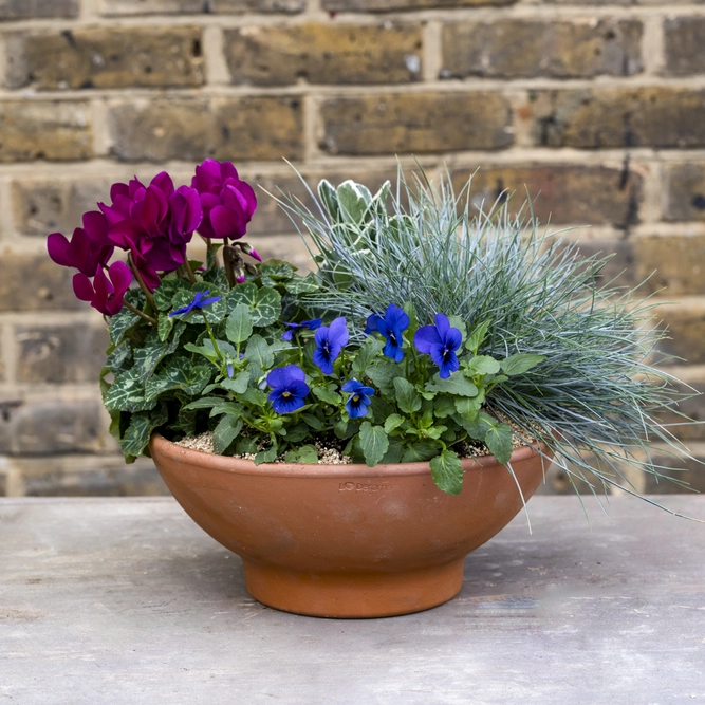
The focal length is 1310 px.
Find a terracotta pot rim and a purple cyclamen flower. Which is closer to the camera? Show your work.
Terracotta pot rim: pixel (320, 470), depth ≈ 90.9 cm
Purple cyclamen flower: pixel (223, 200), depth ≈ 101.6 cm
Compare the depths: 90.9 < 101.6
Closer: terracotta pot rim
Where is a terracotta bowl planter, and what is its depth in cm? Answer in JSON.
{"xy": [347, 526], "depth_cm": 92.2}
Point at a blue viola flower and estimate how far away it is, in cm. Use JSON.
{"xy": [440, 344], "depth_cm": 90.8}
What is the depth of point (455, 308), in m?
1.01
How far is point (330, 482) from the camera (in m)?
0.91
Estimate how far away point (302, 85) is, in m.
1.54
